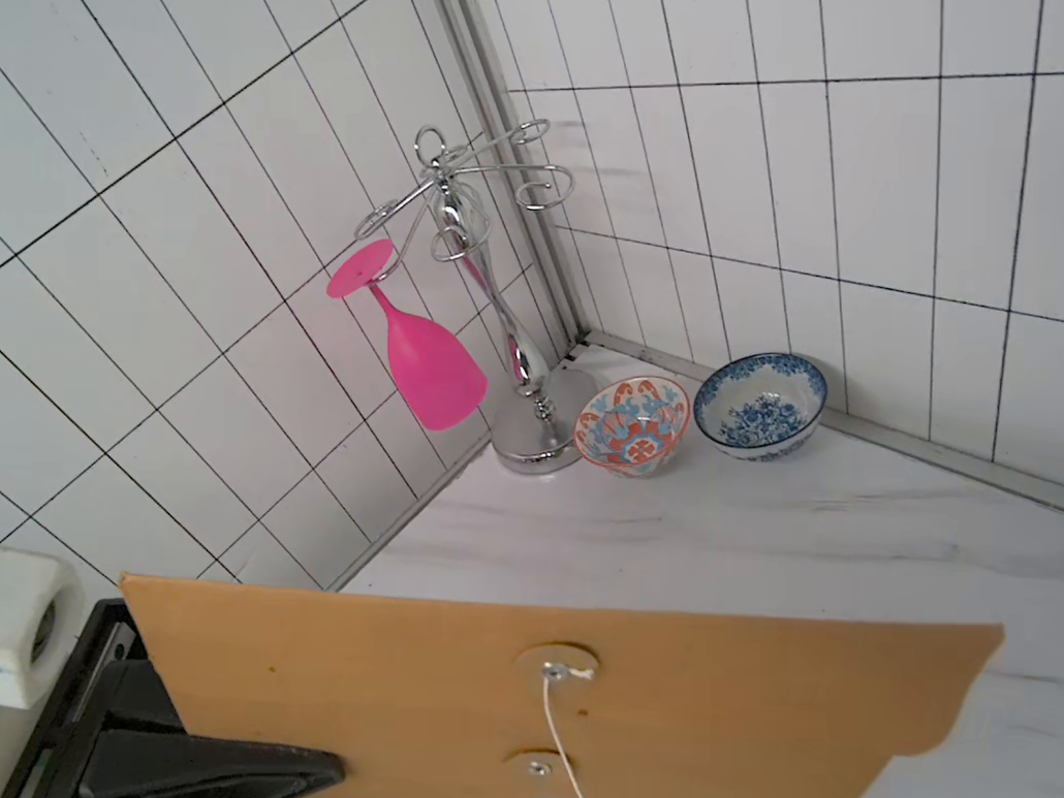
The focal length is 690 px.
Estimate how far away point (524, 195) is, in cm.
84.0
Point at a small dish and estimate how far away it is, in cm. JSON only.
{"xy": [758, 402], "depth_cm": 70.1}
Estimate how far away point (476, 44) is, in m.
0.741
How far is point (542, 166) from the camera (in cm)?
78.8
